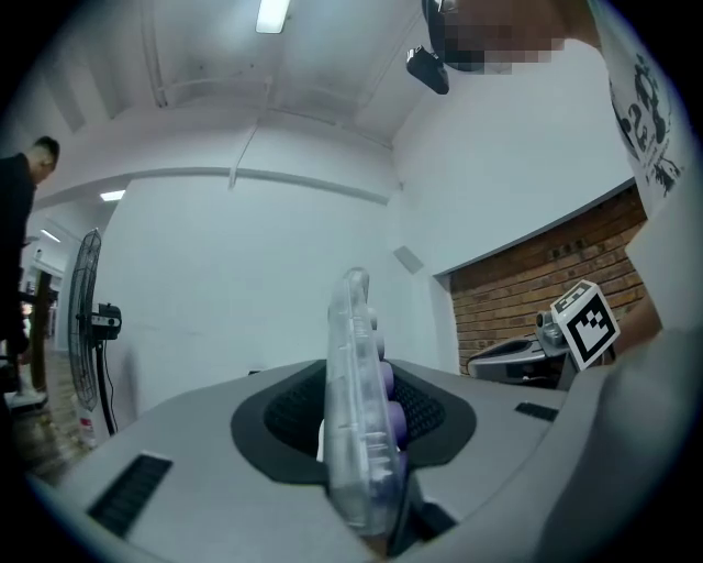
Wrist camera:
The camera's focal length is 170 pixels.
Prompt: Quick one: depth of the spot at pixel (363, 209)?
Response: Approx. 53.4 inches.

Prompt: How far from the camera would you say the spot at pixel (331, 225) is?
Response: Approx. 46.8 inches.

Prompt: The spot at pixel (428, 290) is how far from the camera?
Response: Approx. 46.5 inches.

Prompt: How far is it from the spot at pixel (202, 313) over to the spot at pixel (399, 279)?
Response: Approx. 52.8 inches.

